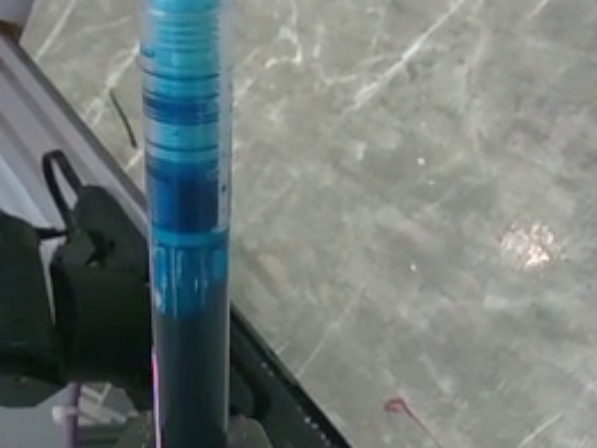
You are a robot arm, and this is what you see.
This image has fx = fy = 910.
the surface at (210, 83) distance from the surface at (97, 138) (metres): 0.48
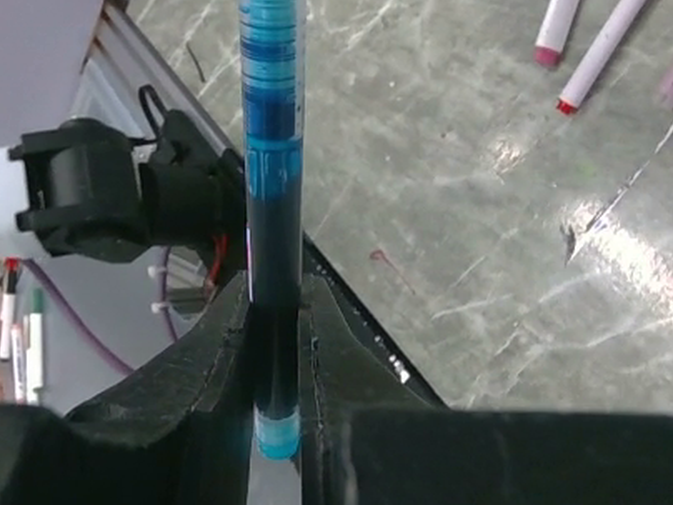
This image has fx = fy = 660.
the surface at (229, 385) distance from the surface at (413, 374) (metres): 0.31
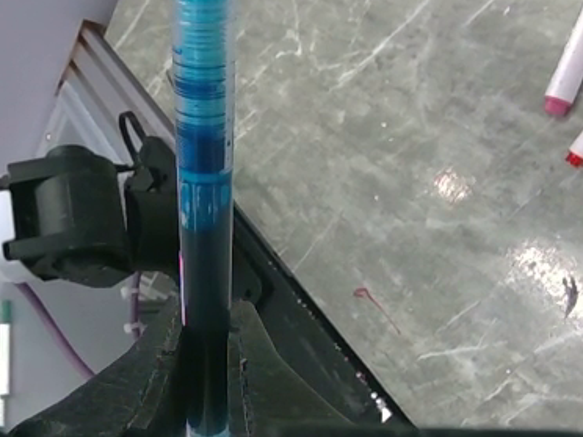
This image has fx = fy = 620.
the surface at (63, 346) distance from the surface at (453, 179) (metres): 0.47
